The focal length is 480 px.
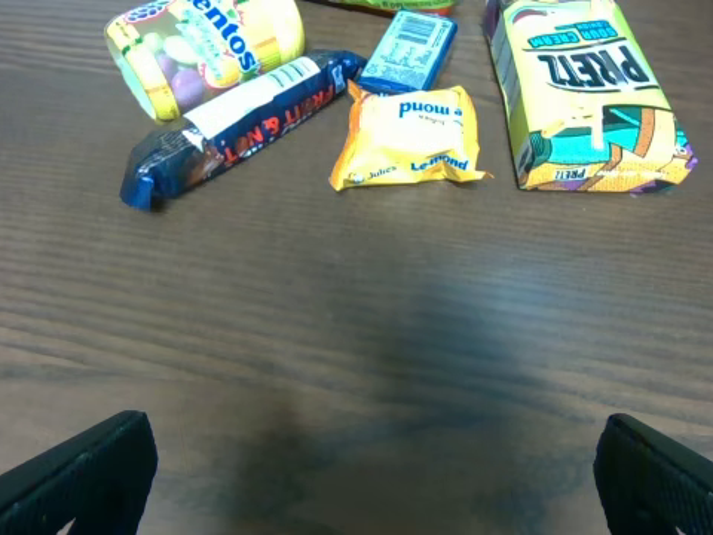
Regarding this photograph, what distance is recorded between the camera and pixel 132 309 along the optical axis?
8.47 inches

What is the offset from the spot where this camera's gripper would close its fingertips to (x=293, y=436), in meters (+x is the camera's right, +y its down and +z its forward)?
(-0.026, 0.030, 0.089)

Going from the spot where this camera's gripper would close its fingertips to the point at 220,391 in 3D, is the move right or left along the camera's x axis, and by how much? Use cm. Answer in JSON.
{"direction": "left", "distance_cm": 5.7}

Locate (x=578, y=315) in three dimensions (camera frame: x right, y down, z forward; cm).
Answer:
(9.7, 2.1, 20.7)

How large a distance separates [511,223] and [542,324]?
0.055m

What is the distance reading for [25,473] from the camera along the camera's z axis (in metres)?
0.068

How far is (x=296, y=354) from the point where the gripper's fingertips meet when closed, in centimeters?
11.0

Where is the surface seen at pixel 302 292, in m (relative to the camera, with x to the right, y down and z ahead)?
(-0.024, 0.011, 0.218)

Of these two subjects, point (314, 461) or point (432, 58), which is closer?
point (314, 461)

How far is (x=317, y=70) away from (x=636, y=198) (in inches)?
7.05

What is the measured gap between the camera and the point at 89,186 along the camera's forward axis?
254mm

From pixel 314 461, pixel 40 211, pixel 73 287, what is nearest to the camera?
pixel 314 461

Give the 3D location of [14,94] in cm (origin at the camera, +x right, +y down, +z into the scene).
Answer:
(-20.6, -10.4, 29.4)

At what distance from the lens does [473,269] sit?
22.1 centimetres

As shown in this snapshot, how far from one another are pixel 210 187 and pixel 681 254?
0.234m

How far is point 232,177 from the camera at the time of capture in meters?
0.254

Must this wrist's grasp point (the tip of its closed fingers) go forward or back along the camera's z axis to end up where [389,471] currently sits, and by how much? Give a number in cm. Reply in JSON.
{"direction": "forward", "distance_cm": 8.1}

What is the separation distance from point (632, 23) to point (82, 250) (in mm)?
367

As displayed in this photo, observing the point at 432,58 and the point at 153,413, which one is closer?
the point at 153,413

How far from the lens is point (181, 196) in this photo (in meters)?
0.249

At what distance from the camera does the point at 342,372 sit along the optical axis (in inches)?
7.76

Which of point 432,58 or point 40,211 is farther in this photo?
point 432,58

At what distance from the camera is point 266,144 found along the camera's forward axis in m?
0.262

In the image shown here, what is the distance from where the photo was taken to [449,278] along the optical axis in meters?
0.219

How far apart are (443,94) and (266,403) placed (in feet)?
0.557

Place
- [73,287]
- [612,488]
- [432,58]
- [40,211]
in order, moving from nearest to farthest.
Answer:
[612,488]
[73,287]
[40,211]
[432,58]

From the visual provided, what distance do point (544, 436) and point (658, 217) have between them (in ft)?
0.428
